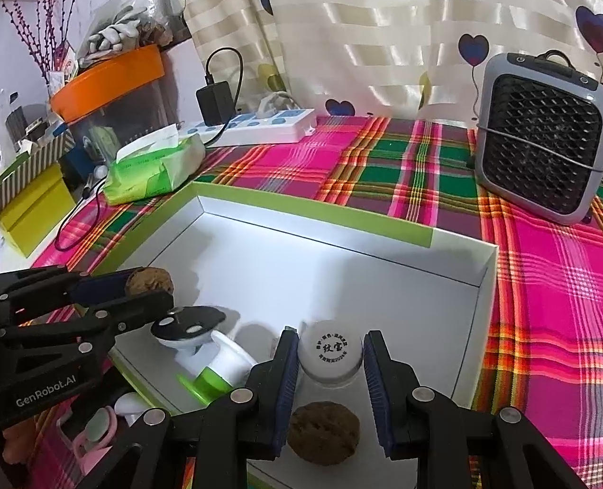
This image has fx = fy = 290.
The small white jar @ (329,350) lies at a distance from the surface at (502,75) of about 22.7 centimeters.
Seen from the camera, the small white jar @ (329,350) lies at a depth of 10.9 centimeters.
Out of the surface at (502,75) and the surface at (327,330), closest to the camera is the surface at (327,330).
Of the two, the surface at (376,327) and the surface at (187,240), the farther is the surface at (187,240).
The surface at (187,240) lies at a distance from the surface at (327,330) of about 16.9 centimeters.
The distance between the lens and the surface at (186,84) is 51.2 centimeters.
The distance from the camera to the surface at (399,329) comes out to 14.4 centimeters.
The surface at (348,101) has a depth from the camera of 40.4 centimeters.
